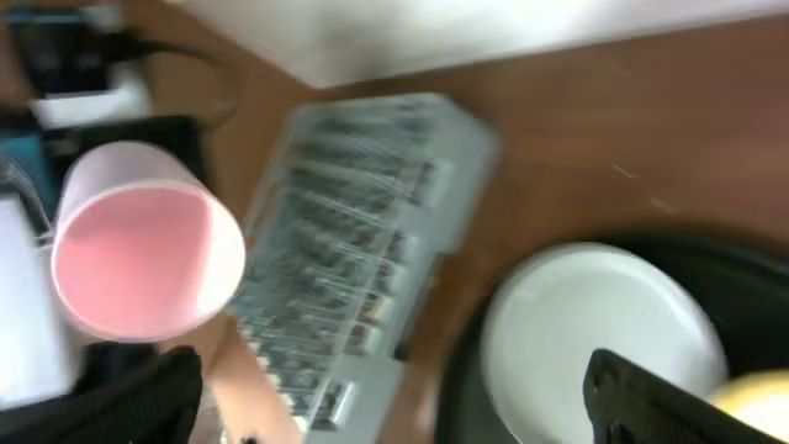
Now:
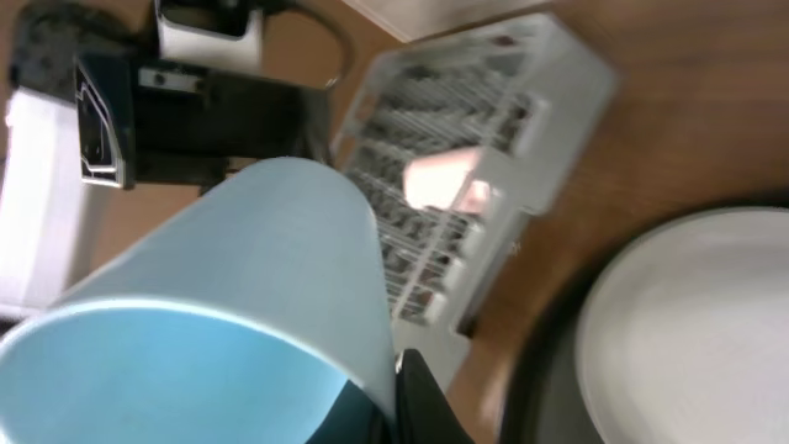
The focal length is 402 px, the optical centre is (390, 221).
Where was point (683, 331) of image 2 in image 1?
[555, 337]
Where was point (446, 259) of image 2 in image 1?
[375, 297]
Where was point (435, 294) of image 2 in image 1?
[369, 327]
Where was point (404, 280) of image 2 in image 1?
[341, 316]
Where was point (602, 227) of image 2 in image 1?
[496, 261]
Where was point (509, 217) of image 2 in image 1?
[427, 257]
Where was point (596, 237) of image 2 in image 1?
[493, 269]
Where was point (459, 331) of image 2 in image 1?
[395, 356]
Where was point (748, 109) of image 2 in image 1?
[583, 171]
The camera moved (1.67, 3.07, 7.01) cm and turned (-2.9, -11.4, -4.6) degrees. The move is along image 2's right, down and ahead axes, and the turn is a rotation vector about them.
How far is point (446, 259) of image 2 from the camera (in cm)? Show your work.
Match in image 1: (375, 297)
Lens distortion: small
With the camera's turn undone = (375, 297) rotated by (2.9, 11.4, 4.6) degrees = (450, 279)
Disparity in y = 279 - 259 = 20 px
Pixels from centre = 279 - 221 = 58 px
Depth = (focal length * move down - pixels from centre * move ahead) / disparity = (402 * 3.07 - 58 * 7.01) / 20 = (1234.14 - 406.58) / 20 = 827.56 / 20 = 41.4 cm
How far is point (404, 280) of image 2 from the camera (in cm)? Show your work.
Match in image 1: (341, 316)
Lens distortion: small
With the camera's turn undone = (341, 316) rotated by (2.9, 11.4, 4.6) degrees = (415, 293)
Disparity in y = 293 - 280 = 13 px
Pixels from centre = 293 - 221 = 72 px
Depth = (focal length * move down - pixels from centre * move ahead) / disparity = (402 * 3.07 - 72 * 7.01) / 13 = (1234.14 - 504.72) / 13 = 729.42 / 13 = 56.1 cm
